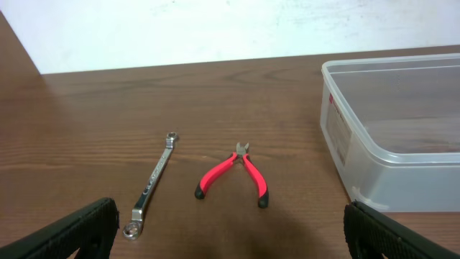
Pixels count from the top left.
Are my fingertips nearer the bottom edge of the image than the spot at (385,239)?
No.

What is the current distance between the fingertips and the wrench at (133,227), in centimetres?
20.7 centimetres.

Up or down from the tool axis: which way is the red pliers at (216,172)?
Down.

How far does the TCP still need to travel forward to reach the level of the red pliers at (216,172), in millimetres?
174 millimetres.

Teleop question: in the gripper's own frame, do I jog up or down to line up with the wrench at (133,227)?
Down.

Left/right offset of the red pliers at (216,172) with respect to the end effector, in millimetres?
Left by 19 millimetres.

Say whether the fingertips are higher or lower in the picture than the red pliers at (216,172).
Lower.

